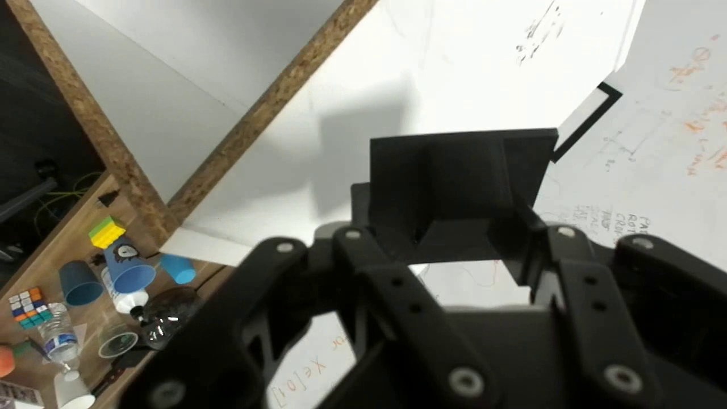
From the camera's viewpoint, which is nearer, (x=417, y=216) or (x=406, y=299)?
(x=406, y=299)

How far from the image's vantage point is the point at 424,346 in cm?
7.5

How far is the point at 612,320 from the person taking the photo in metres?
0.083

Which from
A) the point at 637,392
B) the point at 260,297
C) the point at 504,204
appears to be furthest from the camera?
the point at 504,204

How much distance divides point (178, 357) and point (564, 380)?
0.240 ft

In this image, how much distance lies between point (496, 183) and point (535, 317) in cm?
6.4

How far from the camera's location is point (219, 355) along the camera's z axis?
0.081 meters

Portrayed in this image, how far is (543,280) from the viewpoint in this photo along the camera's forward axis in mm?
116

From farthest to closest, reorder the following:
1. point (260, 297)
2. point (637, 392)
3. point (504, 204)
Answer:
point (504, 204) > point (260, 297) > point (637, 392)

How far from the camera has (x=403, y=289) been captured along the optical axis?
0.091 metres

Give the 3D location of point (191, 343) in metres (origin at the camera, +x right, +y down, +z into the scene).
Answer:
(-0.035, 0.027, 0.083)

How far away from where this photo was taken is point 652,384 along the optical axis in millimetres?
69

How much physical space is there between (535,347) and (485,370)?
0.021m

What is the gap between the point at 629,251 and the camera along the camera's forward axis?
0.383ft

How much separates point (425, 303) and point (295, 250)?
45mm

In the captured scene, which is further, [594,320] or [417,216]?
[417,216]

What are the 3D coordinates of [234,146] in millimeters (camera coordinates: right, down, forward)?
(-55, -25, 175)

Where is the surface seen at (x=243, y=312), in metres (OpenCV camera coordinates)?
(-0.027, 0.024, 0.093)

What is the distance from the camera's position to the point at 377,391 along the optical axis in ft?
0.249

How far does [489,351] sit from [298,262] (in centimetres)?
5.4

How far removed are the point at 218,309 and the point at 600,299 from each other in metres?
0.083

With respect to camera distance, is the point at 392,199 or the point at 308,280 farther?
the point at 392,199

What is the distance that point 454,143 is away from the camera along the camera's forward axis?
0.153 metres
